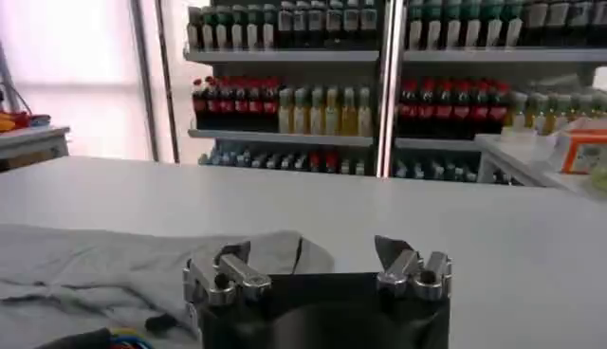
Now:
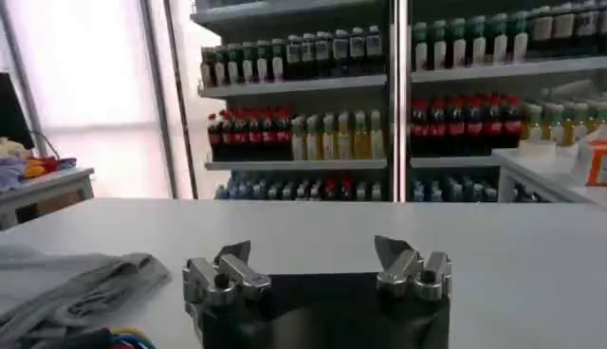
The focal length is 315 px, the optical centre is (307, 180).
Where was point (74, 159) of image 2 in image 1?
[48, 116]
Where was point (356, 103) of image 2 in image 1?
[346, 79]
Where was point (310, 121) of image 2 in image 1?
[298, 94]
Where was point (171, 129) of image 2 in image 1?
[153, 92]
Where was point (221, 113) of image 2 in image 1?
[207, 79]
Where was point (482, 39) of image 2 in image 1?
[476, 21]
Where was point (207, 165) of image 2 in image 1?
[190, 132]
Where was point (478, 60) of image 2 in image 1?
[471, 43]
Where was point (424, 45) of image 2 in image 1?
[419, 23]
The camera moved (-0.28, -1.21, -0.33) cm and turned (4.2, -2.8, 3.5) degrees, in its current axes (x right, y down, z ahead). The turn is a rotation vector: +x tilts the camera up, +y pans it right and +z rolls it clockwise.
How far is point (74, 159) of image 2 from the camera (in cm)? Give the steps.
In image 1: (48, 116)
Lens distortion: small
With the camera's turn undone = (48, 116) rotated by (-4.2, 2.8, -3.5) degrees = (73, 156)
Shift in y = 156 - 159 = -3 px, too small to triangulate
Depth by eye ≈ 140.6 cm
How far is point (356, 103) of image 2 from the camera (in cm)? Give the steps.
In image 1: (346, 79)
Lens distortion: small
With the camera's turn undone = (346, 79) rotated by (-4.2, 2.8, -3.5) degrees = (355, 101)
Shift in y = 101 - 103 = -2 px, too small to triangulate
Depth by eye ≈ 168.7 cm
